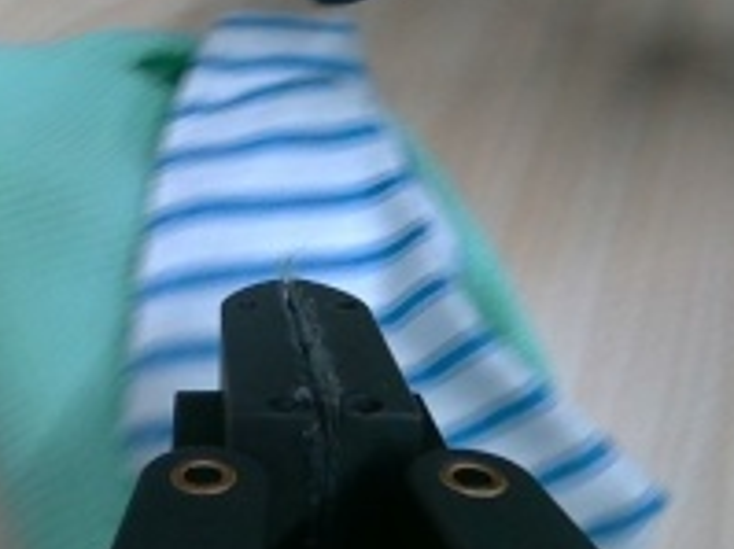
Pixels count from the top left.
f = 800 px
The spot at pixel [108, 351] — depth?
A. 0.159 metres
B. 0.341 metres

A

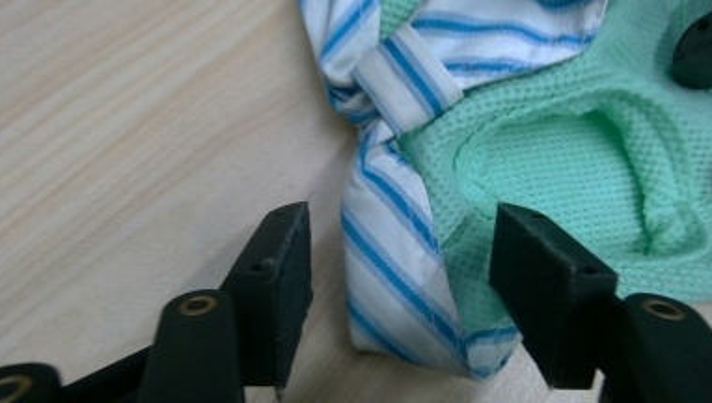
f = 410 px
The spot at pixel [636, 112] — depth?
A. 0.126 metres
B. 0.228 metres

A

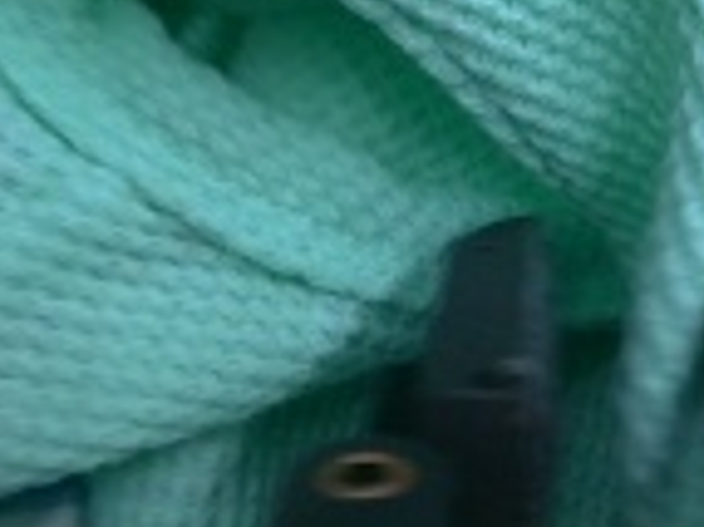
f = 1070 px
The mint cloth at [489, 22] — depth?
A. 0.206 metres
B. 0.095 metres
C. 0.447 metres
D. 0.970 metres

B

